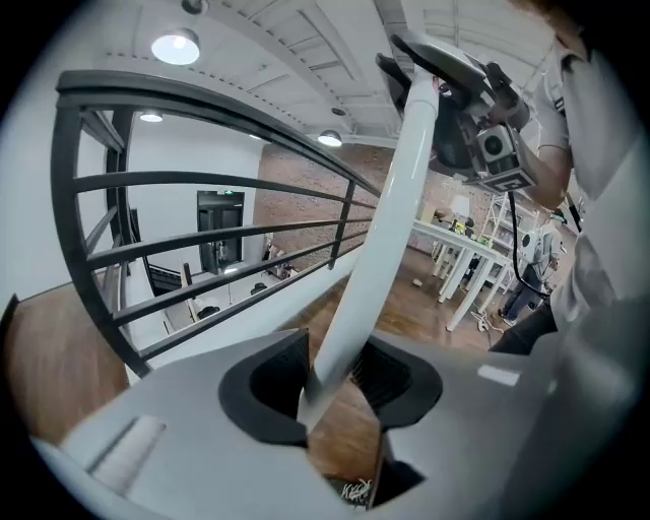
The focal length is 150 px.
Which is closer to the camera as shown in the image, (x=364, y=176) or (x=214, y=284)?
(x=214, y=284)

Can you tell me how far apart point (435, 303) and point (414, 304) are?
0.339 m

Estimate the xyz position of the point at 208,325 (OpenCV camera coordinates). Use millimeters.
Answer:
(-487, 287, 518)

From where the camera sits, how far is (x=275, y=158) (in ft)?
17.007

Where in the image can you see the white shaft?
(380, 223)

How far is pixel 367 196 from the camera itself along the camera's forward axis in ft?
13.184

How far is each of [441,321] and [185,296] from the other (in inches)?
71.40

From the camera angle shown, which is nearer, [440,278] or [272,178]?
[440,278]

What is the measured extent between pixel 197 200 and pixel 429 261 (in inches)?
277.29

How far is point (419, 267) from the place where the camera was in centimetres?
249.6

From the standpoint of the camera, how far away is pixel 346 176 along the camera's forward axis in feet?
3.339

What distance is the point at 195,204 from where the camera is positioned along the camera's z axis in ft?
13.613

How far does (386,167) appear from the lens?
3559mm

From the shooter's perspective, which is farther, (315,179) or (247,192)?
(247,192)

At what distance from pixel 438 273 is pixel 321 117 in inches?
197.05

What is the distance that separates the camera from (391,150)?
3.374 meters

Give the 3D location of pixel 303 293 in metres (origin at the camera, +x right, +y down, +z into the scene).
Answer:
(-0.162, 0.263, 1.088)

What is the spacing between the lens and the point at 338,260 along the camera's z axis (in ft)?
5.437
